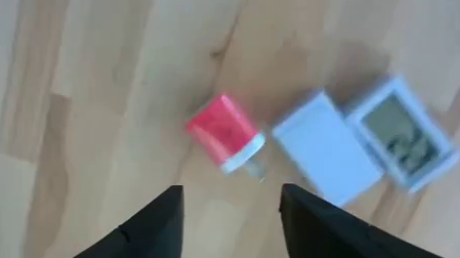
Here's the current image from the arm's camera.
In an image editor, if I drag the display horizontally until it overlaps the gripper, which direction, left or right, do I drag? left
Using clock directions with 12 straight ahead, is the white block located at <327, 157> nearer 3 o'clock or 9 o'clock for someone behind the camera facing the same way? 3 o'clock
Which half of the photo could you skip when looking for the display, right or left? left
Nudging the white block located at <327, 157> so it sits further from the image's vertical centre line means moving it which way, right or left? right
